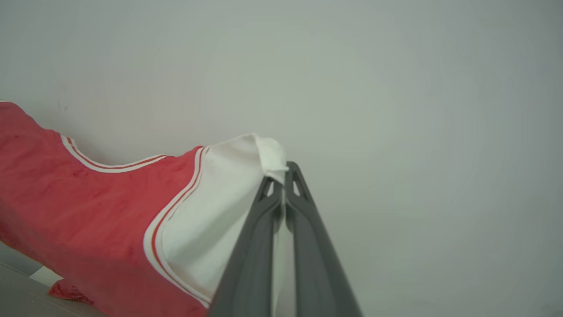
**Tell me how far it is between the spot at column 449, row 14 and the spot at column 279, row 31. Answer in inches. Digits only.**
6.9

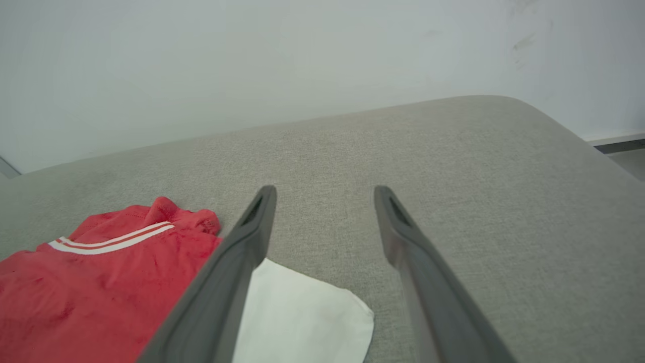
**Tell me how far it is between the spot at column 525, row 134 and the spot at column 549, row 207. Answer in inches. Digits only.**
5.3

